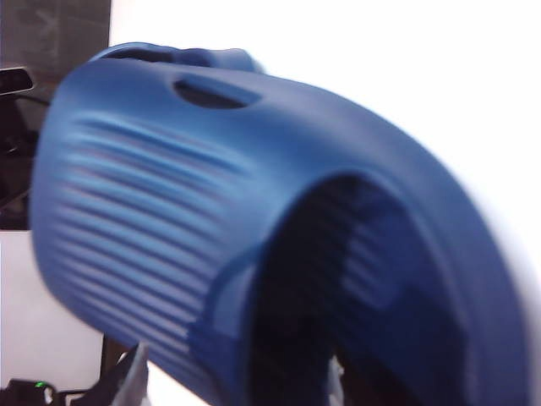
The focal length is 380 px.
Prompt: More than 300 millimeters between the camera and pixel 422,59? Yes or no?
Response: No.

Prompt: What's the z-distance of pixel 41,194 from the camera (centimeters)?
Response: Somewhere near 12.5 centimeters.

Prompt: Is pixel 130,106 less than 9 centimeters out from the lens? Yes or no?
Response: No.

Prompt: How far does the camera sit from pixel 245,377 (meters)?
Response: Somewhere near 0.105 meters.

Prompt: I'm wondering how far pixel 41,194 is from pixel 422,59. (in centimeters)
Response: They're about 12.8 centimeters apart.

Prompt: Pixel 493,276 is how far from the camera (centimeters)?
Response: The depth is 9.3 centimeters.

